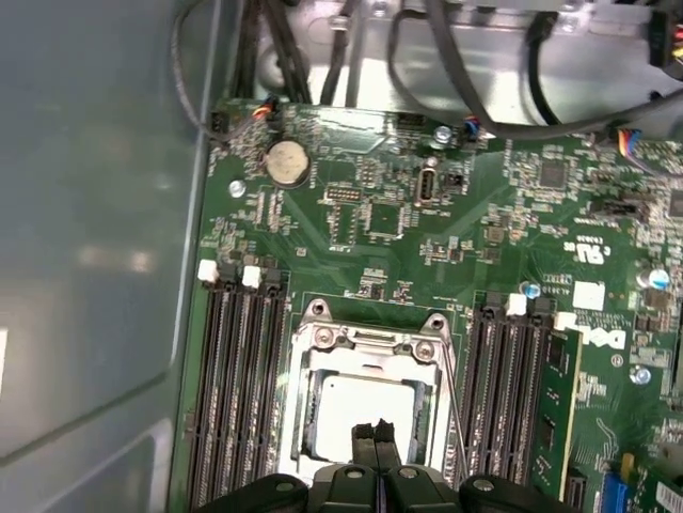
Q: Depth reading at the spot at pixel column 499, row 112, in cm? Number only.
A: 20.8
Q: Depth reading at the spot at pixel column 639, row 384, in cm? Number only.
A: 18.8
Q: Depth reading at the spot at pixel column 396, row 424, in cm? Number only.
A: 18.9
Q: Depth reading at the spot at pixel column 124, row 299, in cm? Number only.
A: 15.5
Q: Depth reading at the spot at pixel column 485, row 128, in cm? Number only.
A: 17.7
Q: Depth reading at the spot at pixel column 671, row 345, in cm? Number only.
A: 18.8
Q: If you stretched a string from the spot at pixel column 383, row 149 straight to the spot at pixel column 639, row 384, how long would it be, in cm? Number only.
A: 15.8
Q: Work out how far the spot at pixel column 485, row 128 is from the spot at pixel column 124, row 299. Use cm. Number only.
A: 15.9
